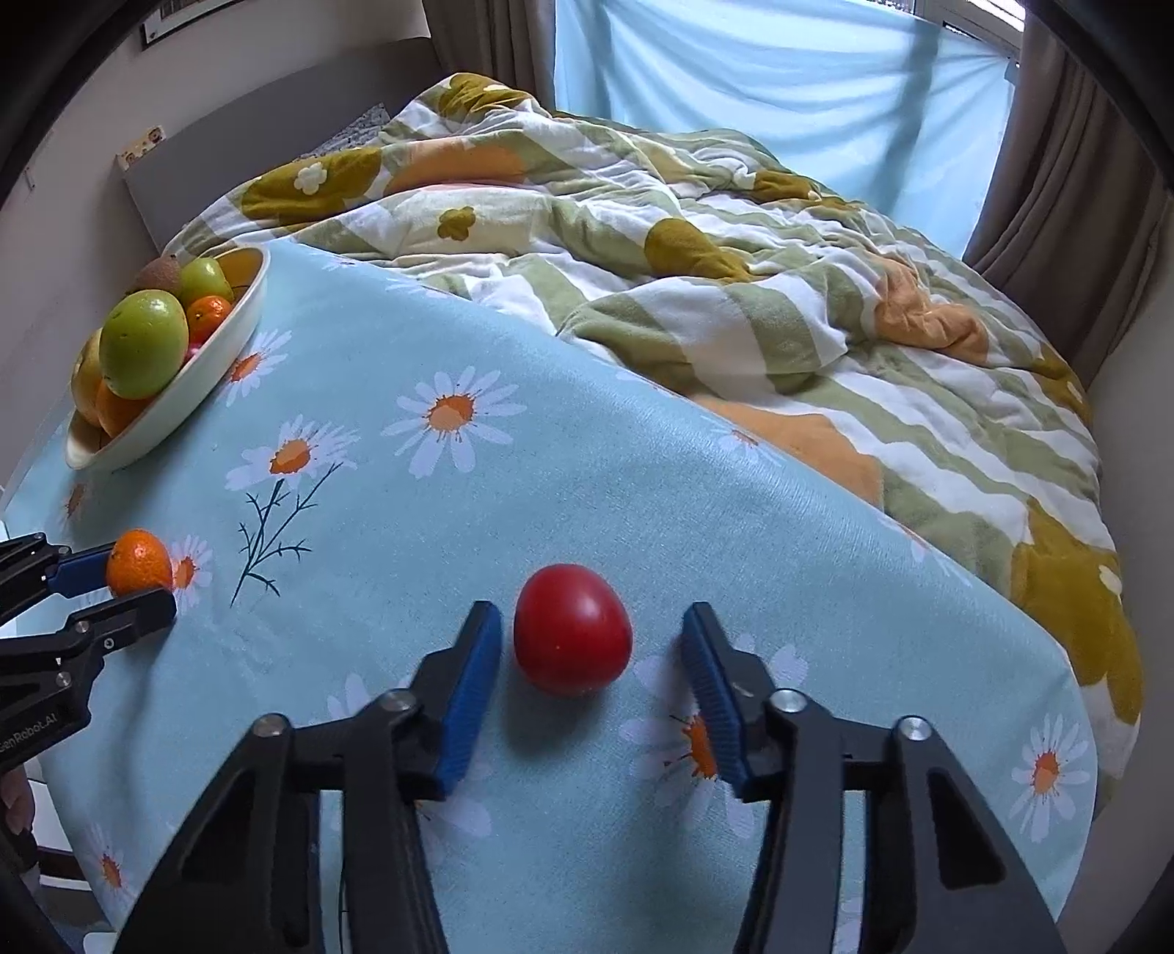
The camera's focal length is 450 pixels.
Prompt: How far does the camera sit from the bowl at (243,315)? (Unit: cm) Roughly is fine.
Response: About 18 cm.

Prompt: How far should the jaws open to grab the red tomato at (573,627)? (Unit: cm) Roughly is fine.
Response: About 3 cm.

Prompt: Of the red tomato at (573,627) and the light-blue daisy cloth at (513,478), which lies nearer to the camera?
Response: The red tomato.

